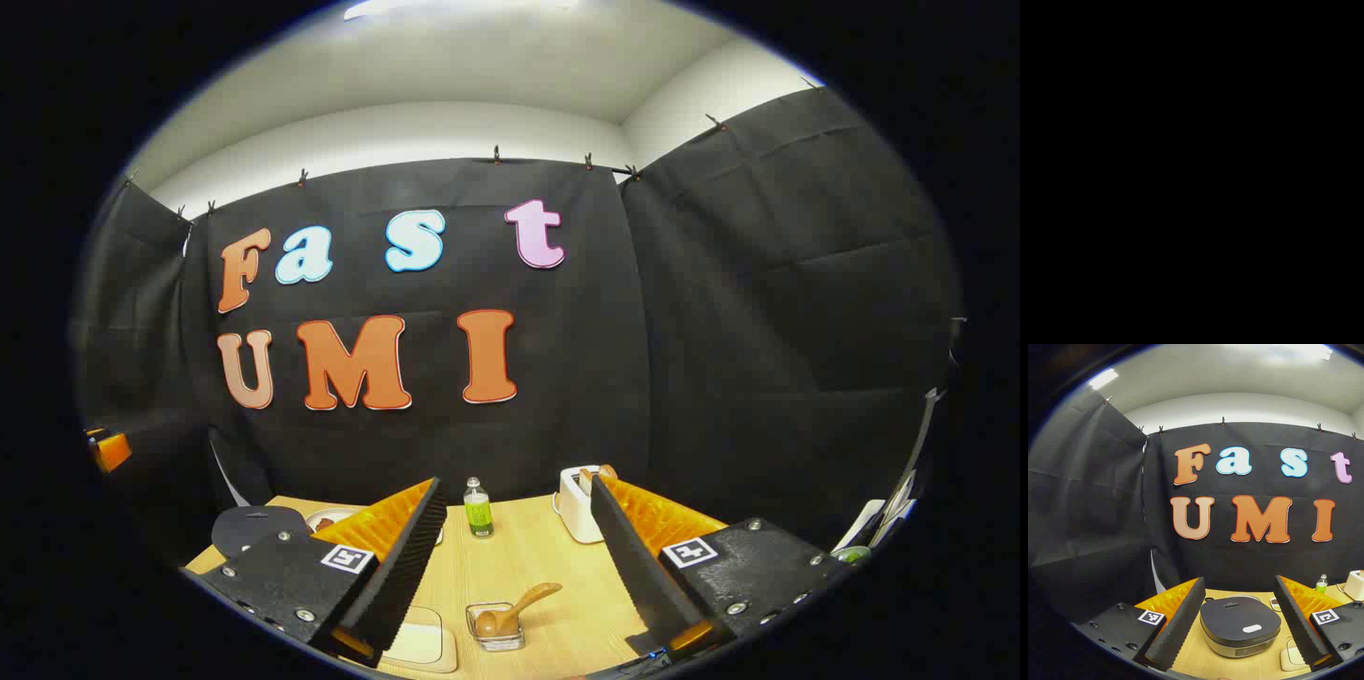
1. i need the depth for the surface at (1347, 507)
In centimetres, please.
~60.4 cm.
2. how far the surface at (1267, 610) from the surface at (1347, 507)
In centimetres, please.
~92.4 cm.
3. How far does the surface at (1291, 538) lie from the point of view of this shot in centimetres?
~75.4 cm.
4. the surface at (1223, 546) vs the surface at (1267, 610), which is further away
The surface at (1223, 546).
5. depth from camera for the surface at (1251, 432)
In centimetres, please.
~88.0 cm.
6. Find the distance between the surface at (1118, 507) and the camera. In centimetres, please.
~89.1 cm.
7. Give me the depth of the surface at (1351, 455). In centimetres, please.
~58.0 cm.
